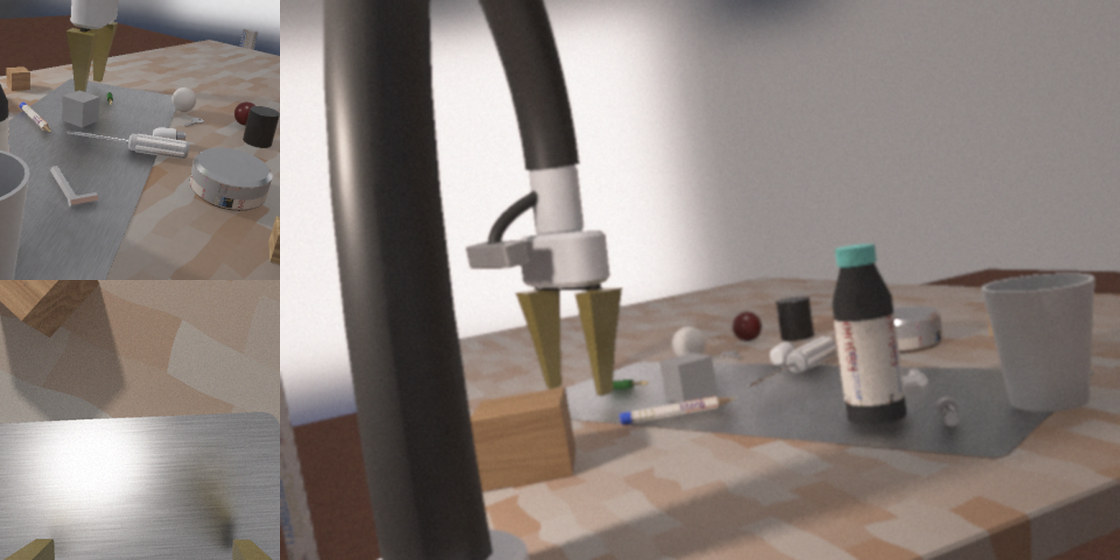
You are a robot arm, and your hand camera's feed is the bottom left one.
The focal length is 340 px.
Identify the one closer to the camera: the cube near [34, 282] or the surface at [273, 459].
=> cube near [34, 282]
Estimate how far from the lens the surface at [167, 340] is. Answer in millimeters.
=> 147
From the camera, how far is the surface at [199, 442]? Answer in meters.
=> 0.147
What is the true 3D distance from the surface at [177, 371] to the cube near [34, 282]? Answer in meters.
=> 0.064
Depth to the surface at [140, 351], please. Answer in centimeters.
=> 14.7
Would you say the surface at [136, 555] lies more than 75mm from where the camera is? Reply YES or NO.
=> YES
